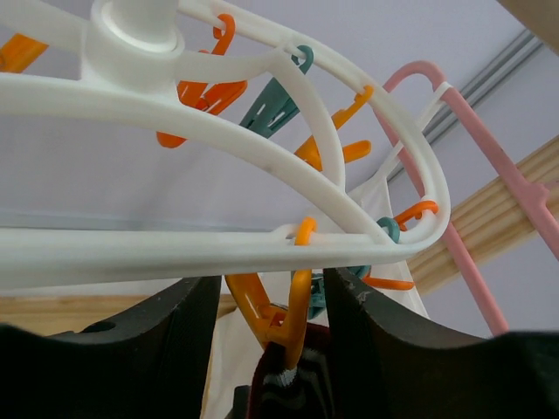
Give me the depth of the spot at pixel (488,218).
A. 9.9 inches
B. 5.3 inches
A
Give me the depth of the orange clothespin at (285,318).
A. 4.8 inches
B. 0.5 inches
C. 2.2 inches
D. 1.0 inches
A
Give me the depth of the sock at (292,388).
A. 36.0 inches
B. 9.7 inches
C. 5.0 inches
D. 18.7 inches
C
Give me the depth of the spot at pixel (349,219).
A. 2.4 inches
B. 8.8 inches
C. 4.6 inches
C
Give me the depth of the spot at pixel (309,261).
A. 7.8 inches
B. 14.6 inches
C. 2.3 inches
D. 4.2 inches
D
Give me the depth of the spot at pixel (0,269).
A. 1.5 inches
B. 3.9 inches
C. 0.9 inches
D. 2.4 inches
D
